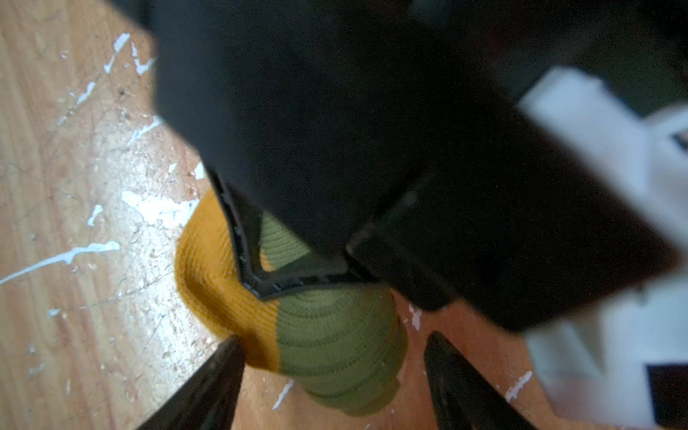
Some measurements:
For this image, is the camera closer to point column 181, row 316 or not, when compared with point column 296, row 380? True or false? False.
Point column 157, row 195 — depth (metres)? The camera is 0.125 meters from point column 157, row 195.
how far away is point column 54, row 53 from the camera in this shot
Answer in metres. Roughly 0.120 meters from the viewpoint.
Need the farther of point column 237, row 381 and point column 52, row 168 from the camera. Point column 52, row 168, by depth.
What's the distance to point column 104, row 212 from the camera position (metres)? The camera is 0.119 meters from point column 104, row 212.
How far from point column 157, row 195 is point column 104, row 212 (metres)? ~0.025 meters
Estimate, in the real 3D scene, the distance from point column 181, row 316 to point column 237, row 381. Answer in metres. Best guess: 0.056 meters.
